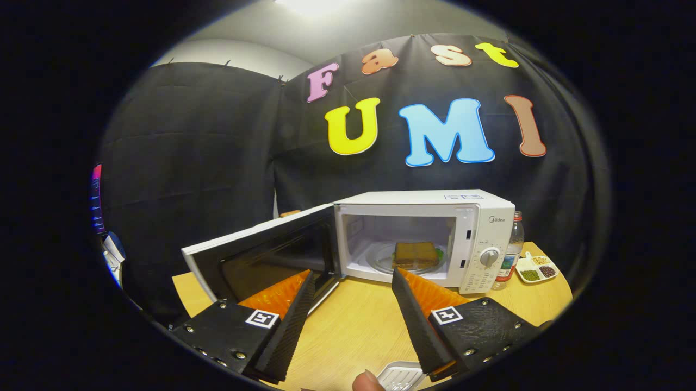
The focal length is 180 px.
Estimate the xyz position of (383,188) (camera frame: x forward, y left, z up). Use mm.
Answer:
(729, -127, 66)

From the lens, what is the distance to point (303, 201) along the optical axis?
980mm

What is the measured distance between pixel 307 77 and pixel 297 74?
9.72 inches

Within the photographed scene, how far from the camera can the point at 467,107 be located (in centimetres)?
47.9

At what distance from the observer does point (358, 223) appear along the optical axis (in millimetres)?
544

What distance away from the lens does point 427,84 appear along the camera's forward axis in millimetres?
547

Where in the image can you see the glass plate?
[380, 259]

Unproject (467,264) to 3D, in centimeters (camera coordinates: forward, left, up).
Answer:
(28.2, -23.0, -14.2)

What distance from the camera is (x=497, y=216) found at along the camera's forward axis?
9.12 inches

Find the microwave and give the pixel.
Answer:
(435, 239)

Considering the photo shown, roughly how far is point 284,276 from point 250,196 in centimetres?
88.3

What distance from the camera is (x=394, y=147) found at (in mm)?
674

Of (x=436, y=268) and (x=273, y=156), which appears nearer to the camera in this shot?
(x=436, y=268)

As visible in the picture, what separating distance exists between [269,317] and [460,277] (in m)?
0.38

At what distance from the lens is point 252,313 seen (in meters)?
0.06

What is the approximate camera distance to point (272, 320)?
62 mm

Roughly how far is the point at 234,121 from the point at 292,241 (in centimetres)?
105.1

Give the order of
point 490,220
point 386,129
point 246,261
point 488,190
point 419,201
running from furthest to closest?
point 386,129 > point 488,190 > point 419,201 > point 490,220 > point 246,261

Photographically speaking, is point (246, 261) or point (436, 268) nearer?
point (246, 261)
